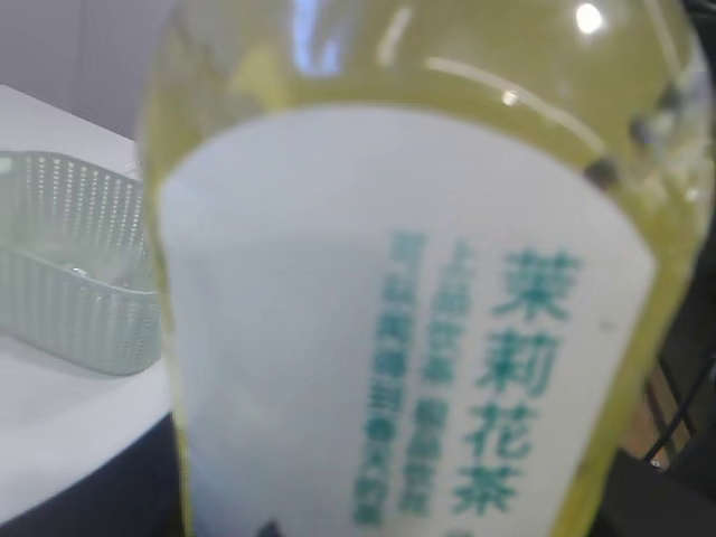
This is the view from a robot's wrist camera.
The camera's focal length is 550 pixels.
distance from camera to point (82,36) in cm?
126.7
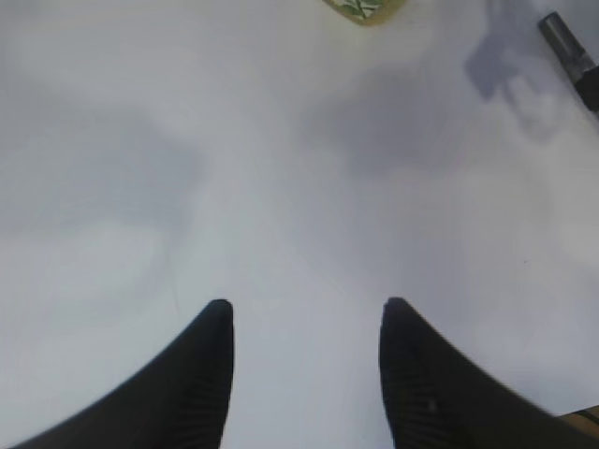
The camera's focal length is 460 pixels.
distance from camera to point (134,197) in cm?
23.8
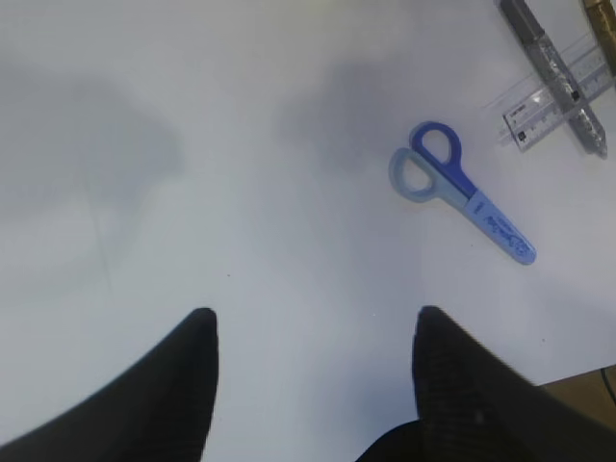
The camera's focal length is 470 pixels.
distance from camera to point (423,446) in cm?
31.1
